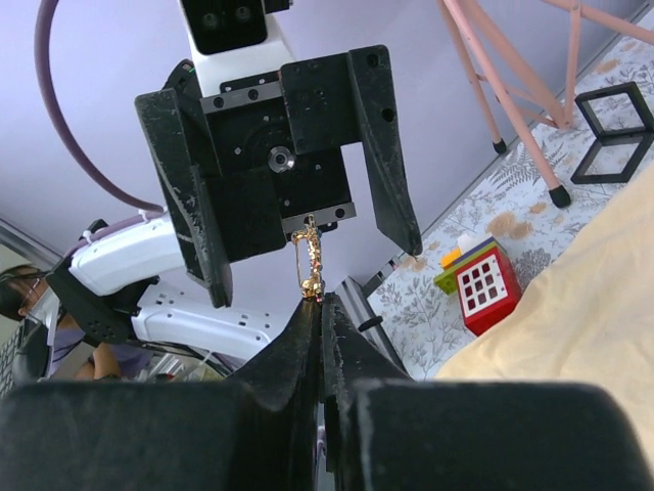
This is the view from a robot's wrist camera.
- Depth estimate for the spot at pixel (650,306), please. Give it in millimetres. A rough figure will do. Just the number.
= 386
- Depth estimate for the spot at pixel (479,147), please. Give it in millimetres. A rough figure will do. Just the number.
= 792
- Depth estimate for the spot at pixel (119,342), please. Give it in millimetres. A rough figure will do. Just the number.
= 524
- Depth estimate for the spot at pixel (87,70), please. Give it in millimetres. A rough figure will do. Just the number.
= 649
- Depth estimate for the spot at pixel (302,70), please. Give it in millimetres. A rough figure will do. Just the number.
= 244
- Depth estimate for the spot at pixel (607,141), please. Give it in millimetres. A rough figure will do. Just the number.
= 557
